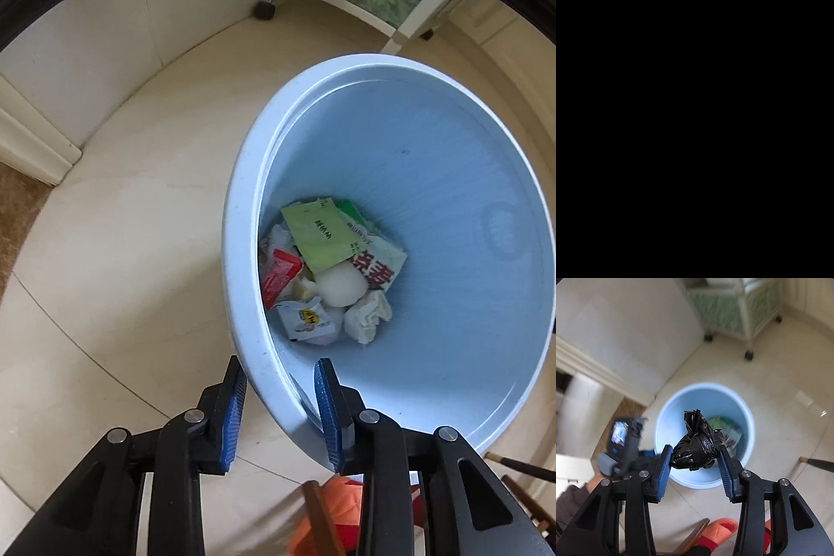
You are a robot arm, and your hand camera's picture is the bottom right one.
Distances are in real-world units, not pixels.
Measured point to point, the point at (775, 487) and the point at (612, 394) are 113.7 centimetres apart.
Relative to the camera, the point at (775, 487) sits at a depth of 6.6 centimetres.
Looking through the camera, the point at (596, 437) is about 90.4 centimetres away.
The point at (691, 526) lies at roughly 47.3 centimetres from the camera.
